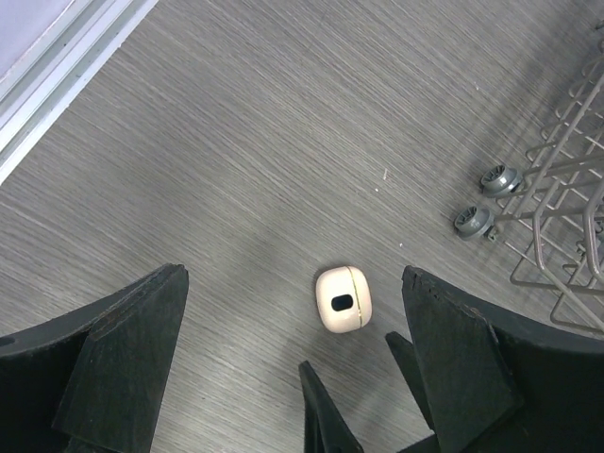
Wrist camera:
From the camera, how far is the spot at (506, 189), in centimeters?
~34 centimeters.
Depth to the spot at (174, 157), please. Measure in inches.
~12 inches.
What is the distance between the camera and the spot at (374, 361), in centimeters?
~33 centimeters.
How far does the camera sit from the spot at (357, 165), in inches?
~13 inches.
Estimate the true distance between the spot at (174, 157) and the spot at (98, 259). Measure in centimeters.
~10 centimeters.
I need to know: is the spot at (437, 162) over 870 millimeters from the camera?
No.
